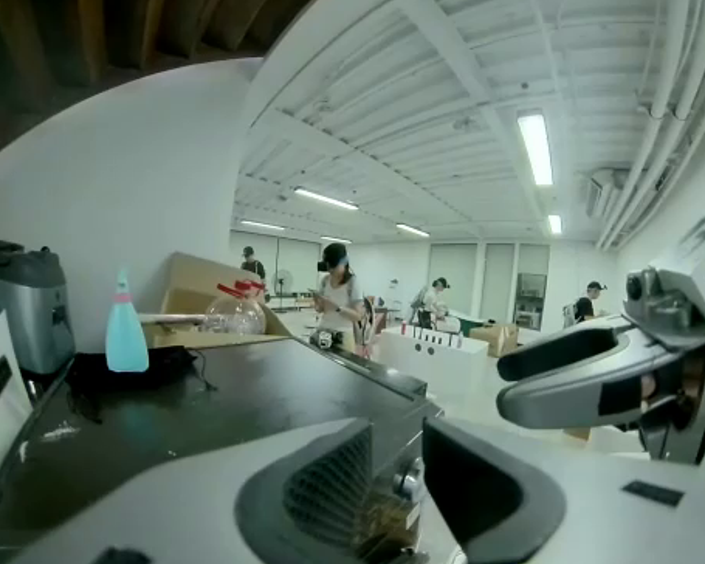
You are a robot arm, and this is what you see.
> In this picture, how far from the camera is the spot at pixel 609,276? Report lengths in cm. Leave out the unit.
309.7
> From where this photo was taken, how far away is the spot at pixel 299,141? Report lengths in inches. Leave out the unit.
94.6
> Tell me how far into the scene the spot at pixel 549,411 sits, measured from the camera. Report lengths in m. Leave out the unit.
0.079
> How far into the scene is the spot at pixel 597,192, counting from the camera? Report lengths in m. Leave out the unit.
1.793
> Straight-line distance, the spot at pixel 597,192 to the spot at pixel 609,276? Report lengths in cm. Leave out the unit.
289.9
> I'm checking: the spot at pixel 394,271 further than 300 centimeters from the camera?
Yes
